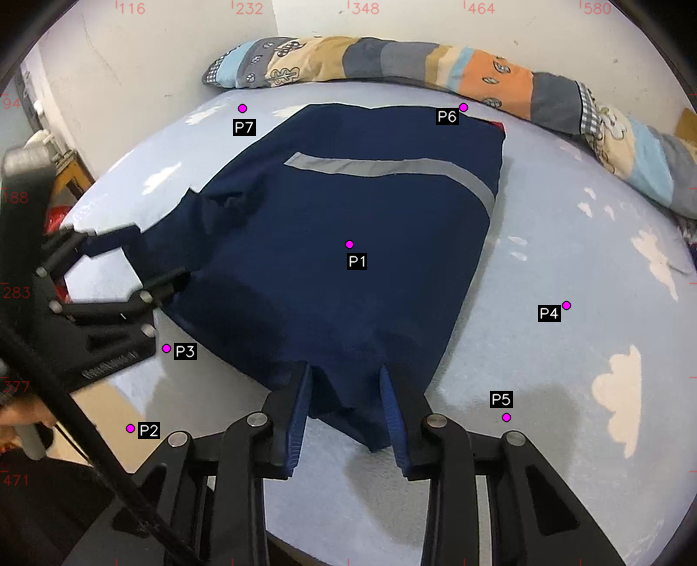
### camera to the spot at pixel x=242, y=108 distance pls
539 millimeters

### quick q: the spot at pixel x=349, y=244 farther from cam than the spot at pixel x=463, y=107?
Nope

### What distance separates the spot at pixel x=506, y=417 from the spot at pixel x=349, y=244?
159 millimeters

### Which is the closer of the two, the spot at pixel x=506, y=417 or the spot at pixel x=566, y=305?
The spot at pixel x=506, y=417

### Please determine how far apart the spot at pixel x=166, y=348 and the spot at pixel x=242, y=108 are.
658 millimeters

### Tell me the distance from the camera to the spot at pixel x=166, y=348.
199 millimeters

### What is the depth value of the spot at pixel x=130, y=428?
167 millimeters

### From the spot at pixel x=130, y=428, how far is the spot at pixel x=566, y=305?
412 millimeters

